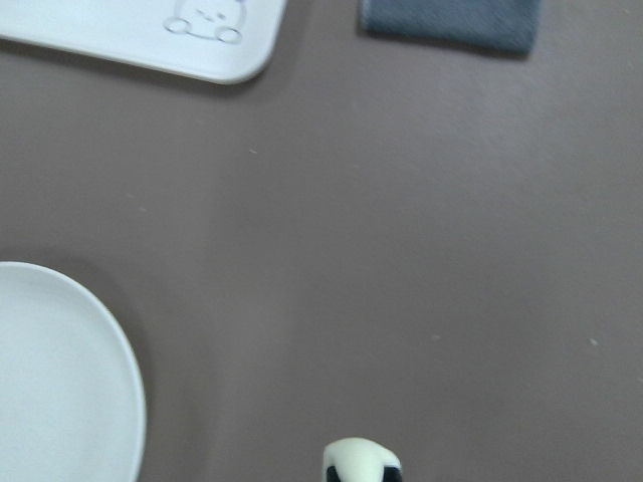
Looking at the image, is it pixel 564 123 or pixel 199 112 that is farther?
pixel 199 112

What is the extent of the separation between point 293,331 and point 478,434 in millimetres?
130

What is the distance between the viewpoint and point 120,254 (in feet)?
1.075

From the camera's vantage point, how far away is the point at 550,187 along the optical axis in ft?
1.003

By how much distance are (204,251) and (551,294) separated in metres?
0.230

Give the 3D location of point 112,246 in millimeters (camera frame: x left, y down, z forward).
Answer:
(149, 5, 329)

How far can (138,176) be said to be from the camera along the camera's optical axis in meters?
0.337

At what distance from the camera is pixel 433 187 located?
0.314 metres

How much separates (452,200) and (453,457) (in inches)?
6.37

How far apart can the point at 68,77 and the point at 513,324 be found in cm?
37.0

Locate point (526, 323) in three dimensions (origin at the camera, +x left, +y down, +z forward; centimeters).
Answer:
(-12.8, 5.3, 29.2)

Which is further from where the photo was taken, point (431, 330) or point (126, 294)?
point (126, 294)

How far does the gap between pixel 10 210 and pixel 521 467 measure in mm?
390

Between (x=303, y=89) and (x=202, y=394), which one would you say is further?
(x=303, y=89)

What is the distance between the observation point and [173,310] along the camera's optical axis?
12.46 inches

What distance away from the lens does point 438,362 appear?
294 millimetres

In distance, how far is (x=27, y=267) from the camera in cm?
30.1

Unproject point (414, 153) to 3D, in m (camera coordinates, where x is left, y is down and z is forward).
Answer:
(-0.063, -0.059, 0.319)

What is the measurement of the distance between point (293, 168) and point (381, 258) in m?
0.088

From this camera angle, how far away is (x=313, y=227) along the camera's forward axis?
1.041 feet

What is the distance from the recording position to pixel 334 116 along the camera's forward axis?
0.330 metres
